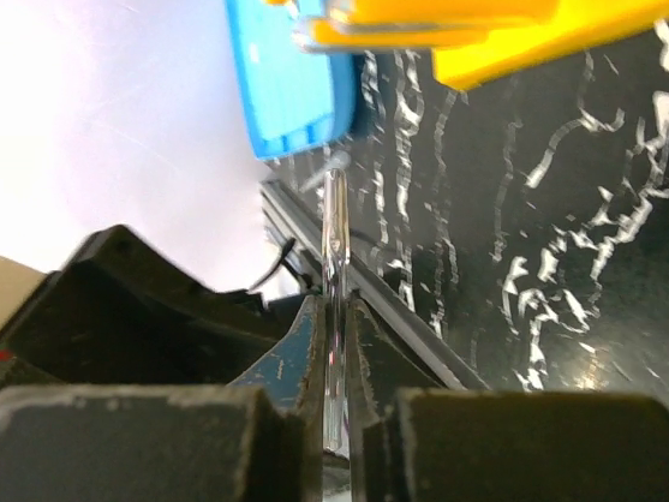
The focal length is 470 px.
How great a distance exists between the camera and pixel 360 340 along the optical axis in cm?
10.7

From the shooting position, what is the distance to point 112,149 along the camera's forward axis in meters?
0.616

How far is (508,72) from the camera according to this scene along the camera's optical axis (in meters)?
0.190

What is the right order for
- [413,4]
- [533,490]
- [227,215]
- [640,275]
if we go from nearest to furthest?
[533,490], [413,4], [640,275], [227,215]

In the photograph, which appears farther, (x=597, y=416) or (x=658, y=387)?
(x=658, y=387)

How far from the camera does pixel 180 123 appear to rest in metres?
0.634

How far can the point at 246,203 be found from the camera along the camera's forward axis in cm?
72.0

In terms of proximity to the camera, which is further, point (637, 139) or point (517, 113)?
point (517, 113)

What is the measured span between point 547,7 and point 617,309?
10.6 centimetres

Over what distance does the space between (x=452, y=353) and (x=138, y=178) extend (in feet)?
1.705

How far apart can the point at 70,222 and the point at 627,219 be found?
0.662 metres

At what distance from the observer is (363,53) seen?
0.312m

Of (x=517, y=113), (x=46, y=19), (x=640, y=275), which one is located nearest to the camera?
(x=640, y=275)

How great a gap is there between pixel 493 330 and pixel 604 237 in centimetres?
8.9

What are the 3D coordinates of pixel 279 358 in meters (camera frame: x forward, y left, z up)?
(0.096, 0.011, -0.022)

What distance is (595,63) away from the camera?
15.4 cm

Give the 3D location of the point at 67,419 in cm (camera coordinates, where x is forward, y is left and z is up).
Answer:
(3.3, 1.9, -1.2)

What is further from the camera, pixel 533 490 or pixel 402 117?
pixel 402 117

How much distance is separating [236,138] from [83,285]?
1.730 ft

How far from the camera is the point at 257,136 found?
0.604 meters

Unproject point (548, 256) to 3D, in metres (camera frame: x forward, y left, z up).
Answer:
(0.192, -0.088, -0.002)

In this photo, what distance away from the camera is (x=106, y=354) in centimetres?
17.4

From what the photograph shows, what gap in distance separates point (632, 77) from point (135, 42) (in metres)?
0.583
